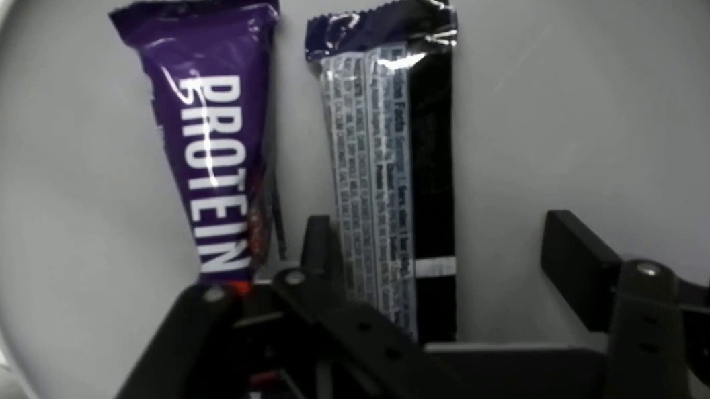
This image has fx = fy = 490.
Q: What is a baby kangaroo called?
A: A joey
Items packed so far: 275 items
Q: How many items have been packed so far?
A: 275 items
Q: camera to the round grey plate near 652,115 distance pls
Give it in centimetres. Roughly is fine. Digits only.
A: 16
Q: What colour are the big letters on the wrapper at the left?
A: White
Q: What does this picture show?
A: It shows a black gripper close to two wrapped snack bars on a light grey surface.
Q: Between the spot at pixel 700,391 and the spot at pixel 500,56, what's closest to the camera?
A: spot at pixel 700,391
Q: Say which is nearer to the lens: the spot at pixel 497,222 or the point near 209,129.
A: point near 209,129
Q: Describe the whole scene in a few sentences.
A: Two wrapped bars lie side by side on a pale, rounded surface, one showing its front and the other showing a panel of small print. Black gripper parts reach in from the bottom and right of the view.
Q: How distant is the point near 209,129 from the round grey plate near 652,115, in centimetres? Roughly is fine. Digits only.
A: 14
